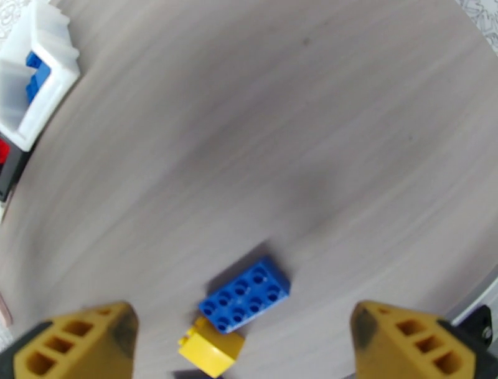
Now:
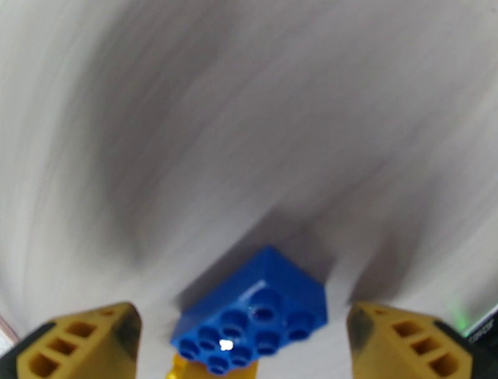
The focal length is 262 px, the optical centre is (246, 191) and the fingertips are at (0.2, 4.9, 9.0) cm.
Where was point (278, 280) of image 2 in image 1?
[267, 267]
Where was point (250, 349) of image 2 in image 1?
[245, 309]
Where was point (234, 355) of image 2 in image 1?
[236, 312]
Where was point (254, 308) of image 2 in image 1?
[253, 276]
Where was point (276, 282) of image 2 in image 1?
[266, 267]
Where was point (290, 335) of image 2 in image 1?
[268, 297]
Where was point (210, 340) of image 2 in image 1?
[225, 298]
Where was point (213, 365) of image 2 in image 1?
[220, 323]
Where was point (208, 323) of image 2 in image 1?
[227, 288]
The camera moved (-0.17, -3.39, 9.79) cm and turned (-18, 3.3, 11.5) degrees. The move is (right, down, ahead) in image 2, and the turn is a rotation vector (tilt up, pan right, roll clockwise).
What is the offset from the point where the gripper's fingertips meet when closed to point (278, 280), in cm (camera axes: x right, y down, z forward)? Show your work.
Match in image 1: (267, 267)
Lens distortion: small
Without the rotation = (267, 267) rotated by (18, -3.3, -11.5) degrees = (257, 179)
Parallax in y = 179 − 280 = -101 px
Pixels from centre = 179 − 191 = -12 px
Depth = (focal length × move down − pixels from centre × move ahead) / parallax = (262 × (-3.39) − (-12) × 9.79) / (-101) = (-888.18 − (-117.48)) / (-101) = -770.7 / (-101) = 7.6 cm
Right of the camera = (x − centre x) × depth / focal length = (278 − 246) × 7.6 / 262 = 0.9 cm
Down from the camera = (y − centre y) × depth / focal length = (280 − 191) × 7.6 / 262 = 2.6 cm
From the fingertips = (right, down, depth) − fingertips = (0.9, 2.6, 7.6) − (0.2, 4.9, 9.0) = (0.7, -2.3, -1.4) cm
Between the fingers? no
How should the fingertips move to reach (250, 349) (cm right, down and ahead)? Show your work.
Match in image 1: (245, 309)
Lens distortion: small
Without the rotation = (245, 309) rotated by (18, -3.3, -11.5) degrees = (244, 220)
Parallax in y = 220 − 349 = -129 px
Pixels from centre = 220 − 191 = 29 px
Depth = (focal length × move down − pixels from centre × move ahead) / parallax = (262 × (-3.39) − 29 × 9.79) / (-129) = (-888.18 − 283.91) / (-129) = -1172.09 / (-129) = 9.1 cm
Right of the camera ≈ 0.2 cm
Down from the camera ≈ 6.3 cm
From the fingertips = (right, down, depth) − fingertips = (0.2, 6.3, 9.1) − (0.2, 4.9, 9.0) = (0.0, 1.4, 0.1) cm
Between the fingers? maybe
